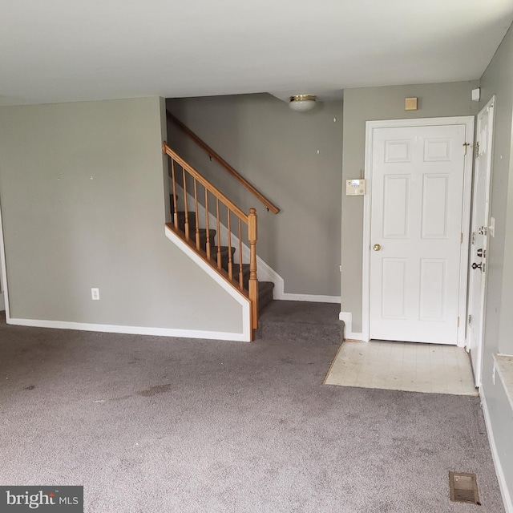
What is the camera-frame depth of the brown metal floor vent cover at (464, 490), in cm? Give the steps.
Opposite edges: (464, 472), (464, 502)
Actual size across the view ≈ 13.6 cm
Apparent size = 502 - 472 = 30 px
Focal length ≈ 480 px
Distance = focal length * actual size / apparent size = 480 * 13.6 / 30 = 217.6 cm
